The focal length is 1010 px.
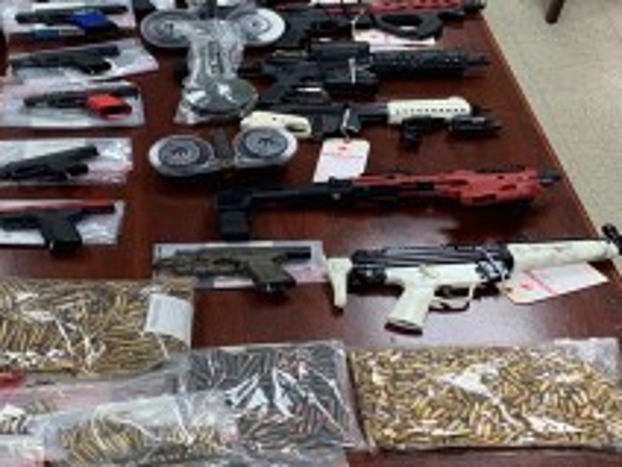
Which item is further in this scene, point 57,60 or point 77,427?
point 57,60

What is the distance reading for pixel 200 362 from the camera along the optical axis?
1.44 meters

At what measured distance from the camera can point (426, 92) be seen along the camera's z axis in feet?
6.55

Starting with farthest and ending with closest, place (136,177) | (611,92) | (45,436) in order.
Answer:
(611,92) > (136,177) > (45,436)

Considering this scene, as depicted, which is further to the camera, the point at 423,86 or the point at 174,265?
the point at 423,86

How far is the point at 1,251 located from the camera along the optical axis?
5.22ft

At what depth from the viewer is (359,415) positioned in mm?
1391

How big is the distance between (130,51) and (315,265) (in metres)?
0.72

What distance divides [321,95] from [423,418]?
2.53 feet

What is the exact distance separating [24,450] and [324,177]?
0.71m

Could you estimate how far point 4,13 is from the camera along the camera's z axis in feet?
6.76

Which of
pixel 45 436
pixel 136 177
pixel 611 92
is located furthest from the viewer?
pixel 611 92

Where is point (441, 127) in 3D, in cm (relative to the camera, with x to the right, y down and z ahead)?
(24, -20, 189)

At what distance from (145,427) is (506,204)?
2.42ft

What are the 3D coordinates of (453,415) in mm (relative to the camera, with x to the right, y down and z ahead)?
(190, 243, 1390)

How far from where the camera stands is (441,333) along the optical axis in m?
1.52

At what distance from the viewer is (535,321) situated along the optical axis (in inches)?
61.0

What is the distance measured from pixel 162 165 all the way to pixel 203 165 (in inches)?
2.8

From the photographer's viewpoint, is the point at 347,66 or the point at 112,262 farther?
the point at 347,66

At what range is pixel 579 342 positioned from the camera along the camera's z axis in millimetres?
1518

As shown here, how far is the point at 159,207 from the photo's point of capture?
169cm

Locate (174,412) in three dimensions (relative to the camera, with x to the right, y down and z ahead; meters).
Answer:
(-0.19, 0.24, 1.37)

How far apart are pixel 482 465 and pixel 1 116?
3.58 feet
